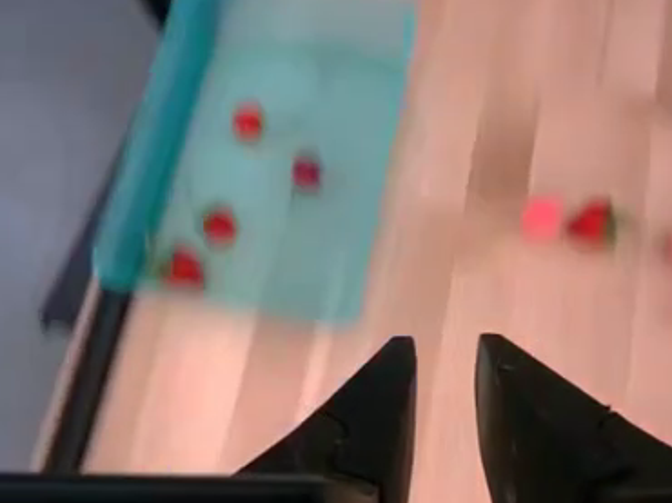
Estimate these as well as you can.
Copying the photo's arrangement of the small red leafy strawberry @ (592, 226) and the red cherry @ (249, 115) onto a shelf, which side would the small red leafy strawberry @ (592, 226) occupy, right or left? Right
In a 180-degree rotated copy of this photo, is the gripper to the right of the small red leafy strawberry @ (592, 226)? Yes
